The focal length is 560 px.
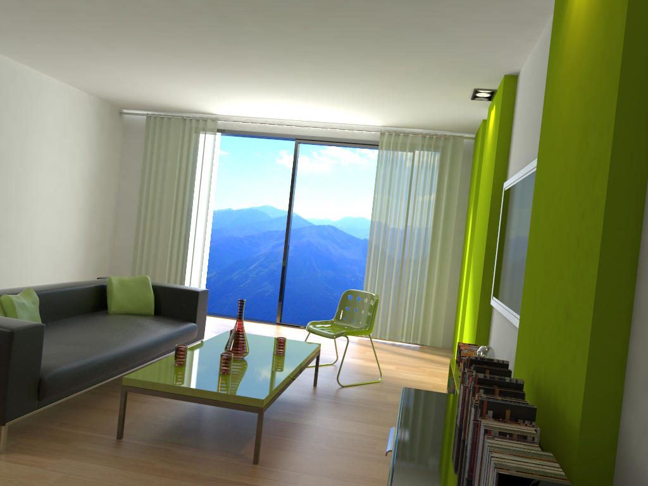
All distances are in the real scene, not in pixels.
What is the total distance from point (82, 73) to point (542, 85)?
15.2ft

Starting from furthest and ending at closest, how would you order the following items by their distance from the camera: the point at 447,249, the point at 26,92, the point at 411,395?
1. the point at 447,249
2. the point at 26,92
3. the point at 411,395

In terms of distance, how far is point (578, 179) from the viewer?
187 centimetres

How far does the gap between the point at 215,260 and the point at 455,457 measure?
11.7 metres

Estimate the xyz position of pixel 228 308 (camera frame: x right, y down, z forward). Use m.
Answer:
(-2.26, 1.55, 13.31)

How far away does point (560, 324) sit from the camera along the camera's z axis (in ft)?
6.23

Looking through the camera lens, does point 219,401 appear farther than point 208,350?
No

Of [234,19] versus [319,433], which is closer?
[319,433]

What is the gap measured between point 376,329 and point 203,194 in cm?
282

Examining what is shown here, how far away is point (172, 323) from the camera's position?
4.70m

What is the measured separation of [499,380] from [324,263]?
11.6m

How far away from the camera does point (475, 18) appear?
3387mm

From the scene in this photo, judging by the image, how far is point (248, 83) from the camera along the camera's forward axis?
550 centimetres

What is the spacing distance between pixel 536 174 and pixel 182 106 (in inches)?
210

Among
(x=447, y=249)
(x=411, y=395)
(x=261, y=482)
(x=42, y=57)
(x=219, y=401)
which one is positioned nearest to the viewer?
(x=411, y=395)

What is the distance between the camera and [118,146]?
7.57 metres

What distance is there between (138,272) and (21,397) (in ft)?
15.6

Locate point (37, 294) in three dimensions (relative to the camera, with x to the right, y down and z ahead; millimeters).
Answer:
(-2058, 371, 4033)

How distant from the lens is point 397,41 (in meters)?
3.92

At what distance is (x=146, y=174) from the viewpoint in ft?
24.5

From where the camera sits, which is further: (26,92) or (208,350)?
(26,92)

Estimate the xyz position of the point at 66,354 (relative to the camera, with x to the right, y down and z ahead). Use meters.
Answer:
(-1.55, 0.67, 3.38)

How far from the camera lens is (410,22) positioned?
356cm
